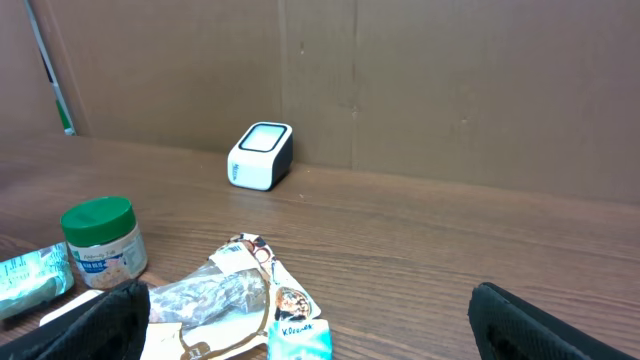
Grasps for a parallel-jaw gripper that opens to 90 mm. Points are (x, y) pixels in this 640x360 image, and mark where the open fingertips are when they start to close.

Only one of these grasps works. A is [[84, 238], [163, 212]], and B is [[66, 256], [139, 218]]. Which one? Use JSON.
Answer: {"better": "B", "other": "finger_hits_object"}

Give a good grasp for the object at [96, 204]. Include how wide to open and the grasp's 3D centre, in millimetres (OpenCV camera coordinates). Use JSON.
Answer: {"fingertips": [[56, 251], [146, 221]], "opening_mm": 88, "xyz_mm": [-236, 63, 358]}

